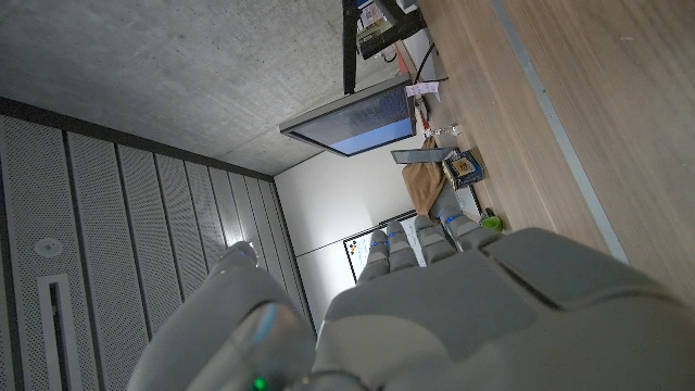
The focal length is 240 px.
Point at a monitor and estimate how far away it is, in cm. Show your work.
Pixel: (365, 121)
Edge pixels: (310, 143), (413, 102)
Span in pixels = √((413 − 310)² + (143 − 102)²) = 111 px
True span ≈ 36.9 cm
Distance = focal length × true span ÷ span in pixels = 240 × 36.9 ÷ 111 = 79.8 cm
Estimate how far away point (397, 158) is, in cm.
105.4
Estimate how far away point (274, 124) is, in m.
1.853
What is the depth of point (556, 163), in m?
0.278
